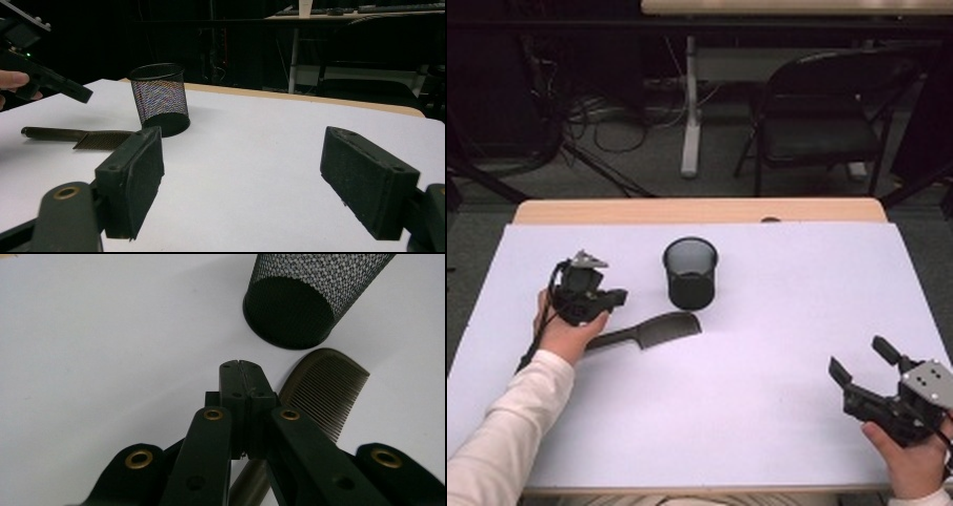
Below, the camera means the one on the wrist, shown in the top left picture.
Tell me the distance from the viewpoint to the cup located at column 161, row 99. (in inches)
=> It's 13.1 inches away.
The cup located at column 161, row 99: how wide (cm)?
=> About 7.4 centimeters across.
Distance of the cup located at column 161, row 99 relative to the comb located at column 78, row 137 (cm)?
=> Just about 15.4 centimeters.
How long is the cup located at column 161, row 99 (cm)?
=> It's about 12.5 centimeters long.
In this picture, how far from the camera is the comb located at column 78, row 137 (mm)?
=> It's roughly 361 millimeters from the lens.
